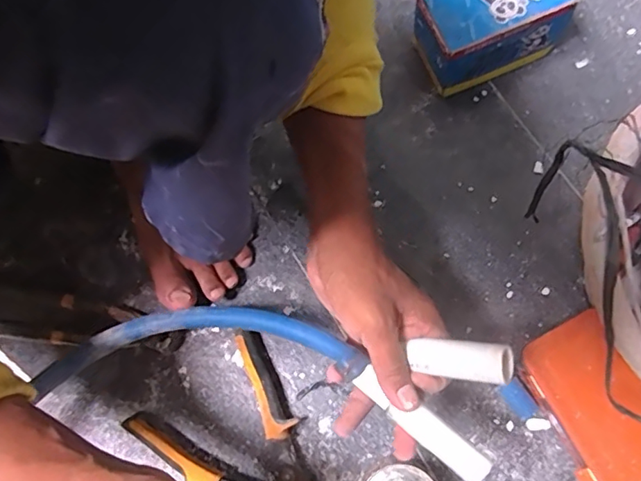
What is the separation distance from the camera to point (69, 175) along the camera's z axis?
0.579 metres

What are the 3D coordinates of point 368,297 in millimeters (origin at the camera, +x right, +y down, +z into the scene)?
(33, 39, 353)

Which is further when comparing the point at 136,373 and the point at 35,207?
the point at 35,207

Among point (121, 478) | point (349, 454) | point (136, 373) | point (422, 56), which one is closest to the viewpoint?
point (121, 478)

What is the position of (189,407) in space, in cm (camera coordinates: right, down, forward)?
(-12.1, 15.6, 49.4)

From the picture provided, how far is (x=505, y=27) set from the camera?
0.477m

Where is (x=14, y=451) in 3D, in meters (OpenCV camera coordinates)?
(-0.179, 0.126, 0.322)

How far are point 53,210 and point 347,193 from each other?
35.8 centimetres

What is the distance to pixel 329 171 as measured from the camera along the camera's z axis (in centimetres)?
37.3

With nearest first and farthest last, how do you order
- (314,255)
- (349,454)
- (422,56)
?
1. (314,255)
2. (349,454)
3. (422,56)

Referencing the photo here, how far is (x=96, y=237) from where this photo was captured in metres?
0.559

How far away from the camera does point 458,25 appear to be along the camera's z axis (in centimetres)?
48.4

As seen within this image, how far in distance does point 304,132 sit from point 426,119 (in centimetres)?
21.7

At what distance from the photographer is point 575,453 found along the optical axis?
1.253 ft

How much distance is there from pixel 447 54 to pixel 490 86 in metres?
0.087

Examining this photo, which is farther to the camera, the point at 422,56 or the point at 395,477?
the point at 422,56

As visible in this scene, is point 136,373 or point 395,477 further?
point 136,373

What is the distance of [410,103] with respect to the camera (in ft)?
1.822

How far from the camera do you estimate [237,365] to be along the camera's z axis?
49.9cm

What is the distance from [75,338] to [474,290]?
37.9 cm

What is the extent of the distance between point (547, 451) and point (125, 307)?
41.7 centimetres

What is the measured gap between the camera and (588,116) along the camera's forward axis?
20.59 inches

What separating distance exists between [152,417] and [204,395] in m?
0.050
